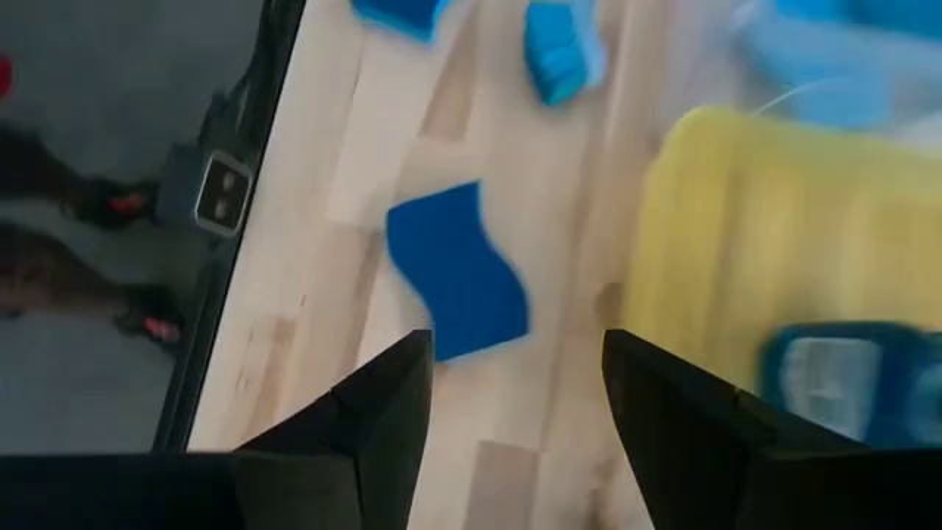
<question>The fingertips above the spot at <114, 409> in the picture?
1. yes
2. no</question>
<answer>1</answer>
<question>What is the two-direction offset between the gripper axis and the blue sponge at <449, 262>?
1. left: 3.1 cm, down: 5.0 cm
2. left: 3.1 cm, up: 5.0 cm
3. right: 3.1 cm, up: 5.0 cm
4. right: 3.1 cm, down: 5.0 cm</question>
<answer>1</answer>
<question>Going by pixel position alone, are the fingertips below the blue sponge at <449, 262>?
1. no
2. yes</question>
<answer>2</answer>
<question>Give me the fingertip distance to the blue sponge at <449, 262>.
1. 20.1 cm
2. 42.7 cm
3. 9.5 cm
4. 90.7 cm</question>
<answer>1</answer>
